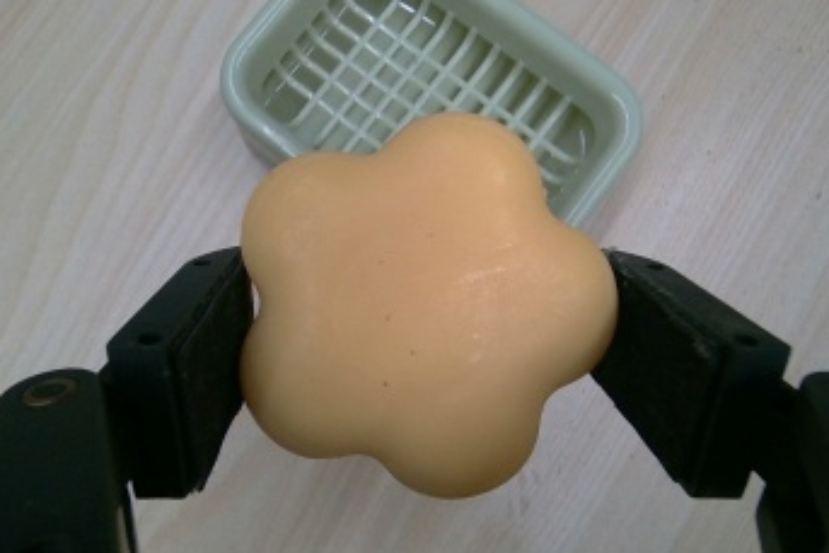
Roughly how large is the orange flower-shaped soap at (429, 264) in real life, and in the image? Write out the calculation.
Actual size ≈ 6.1 cm
Endpoints: (429, 117), (429, 493)
Size in the image = 493 - 117 = 376 px
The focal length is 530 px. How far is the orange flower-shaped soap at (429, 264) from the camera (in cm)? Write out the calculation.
Distance from the camera = focal length × actual size / size in the image = 530 × 6.1 / 376 = 8.6 cm
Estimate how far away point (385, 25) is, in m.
0.188
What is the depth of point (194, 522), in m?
0.181
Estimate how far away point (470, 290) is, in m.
0.081
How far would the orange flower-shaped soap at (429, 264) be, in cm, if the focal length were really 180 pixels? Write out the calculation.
Distance from the camera = focal length × actual size / size in the image = 180 × 6.1 / 376 = 2.9 cm
